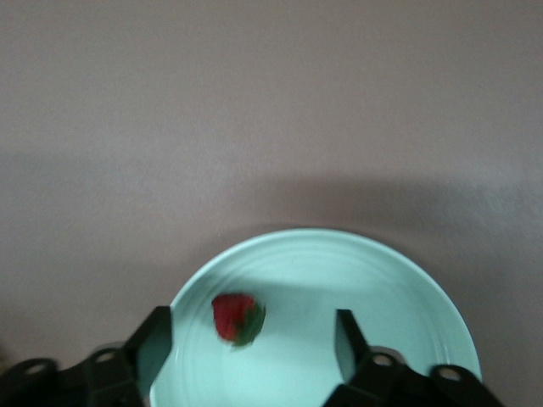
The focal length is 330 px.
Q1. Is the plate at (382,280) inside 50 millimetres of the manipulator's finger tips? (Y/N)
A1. N

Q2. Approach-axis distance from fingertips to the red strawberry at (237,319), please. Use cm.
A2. 3.4 centimetres

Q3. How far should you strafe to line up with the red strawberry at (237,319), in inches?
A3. left: 0.5 inches

